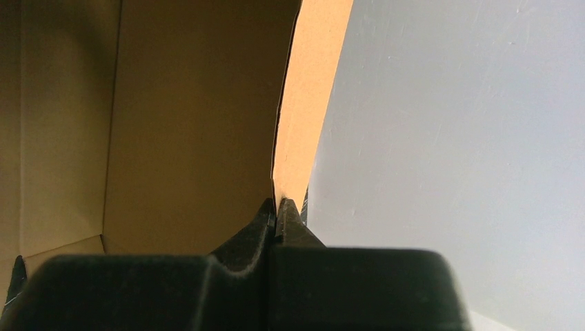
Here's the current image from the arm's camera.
Question: Please identify which of the spot at pixel (480, 236) and the spot at pixel (61, 21) is nearest the camera.
Answer: the spot at pixel (61, 21)

Question: Tell me the distance from the viewpoint to the spot at pixel (185, 66). [centimeters]
Answer: 19.1 cm

Question: Between the spot at pixel (480, 236) and the spot at pixel (481, 53), what's the distance? [centimeters]
Answer: 36.3 cm

